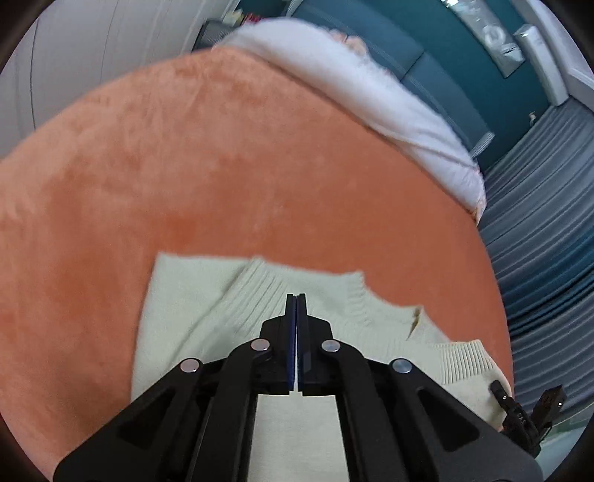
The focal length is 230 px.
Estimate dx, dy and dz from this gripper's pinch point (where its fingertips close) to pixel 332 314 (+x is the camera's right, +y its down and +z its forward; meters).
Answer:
(0.038, 0.044, 0.099)

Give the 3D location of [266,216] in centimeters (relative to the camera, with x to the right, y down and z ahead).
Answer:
(-3.6, -2.9, 26.9)

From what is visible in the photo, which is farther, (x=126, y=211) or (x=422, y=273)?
(x=422, y=273)

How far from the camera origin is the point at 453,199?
3.440 ft

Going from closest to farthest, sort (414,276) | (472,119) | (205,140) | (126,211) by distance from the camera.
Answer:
(126,211), (205,140), (414,276), (472,119)

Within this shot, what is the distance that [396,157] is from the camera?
2.444ft

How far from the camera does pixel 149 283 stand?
6.31 inches

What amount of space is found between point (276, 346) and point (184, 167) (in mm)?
242

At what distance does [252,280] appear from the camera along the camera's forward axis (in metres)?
0.205

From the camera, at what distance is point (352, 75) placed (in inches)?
25.60

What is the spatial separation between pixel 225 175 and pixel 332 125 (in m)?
0.422

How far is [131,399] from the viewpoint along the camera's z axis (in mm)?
103

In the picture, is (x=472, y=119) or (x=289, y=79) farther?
(x=472, y=119)

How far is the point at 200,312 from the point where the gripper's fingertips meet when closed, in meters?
0.091

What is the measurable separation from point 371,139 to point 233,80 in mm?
484

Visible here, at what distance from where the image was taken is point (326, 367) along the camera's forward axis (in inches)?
2.77

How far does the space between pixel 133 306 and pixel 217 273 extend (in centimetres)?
8.4

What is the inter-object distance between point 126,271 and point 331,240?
0.250 m

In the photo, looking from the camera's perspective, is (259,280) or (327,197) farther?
(327,197)

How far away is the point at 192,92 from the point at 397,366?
1.546 ft

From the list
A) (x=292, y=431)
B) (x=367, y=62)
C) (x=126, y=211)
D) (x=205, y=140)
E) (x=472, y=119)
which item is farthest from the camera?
(x=472, y=119)

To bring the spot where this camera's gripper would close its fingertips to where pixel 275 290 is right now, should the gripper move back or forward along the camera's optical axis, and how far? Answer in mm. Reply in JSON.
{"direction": "forward", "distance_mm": 80}

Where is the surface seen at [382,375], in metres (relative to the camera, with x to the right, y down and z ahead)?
(0.030, 0.047, 0.065)

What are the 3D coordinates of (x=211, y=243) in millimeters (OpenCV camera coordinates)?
(-84, 3, 214)

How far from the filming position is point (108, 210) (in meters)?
0.164

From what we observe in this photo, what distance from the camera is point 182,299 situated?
0.548 feet

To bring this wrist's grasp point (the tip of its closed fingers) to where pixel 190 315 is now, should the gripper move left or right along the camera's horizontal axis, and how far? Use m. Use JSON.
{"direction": "left", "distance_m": 0.086}
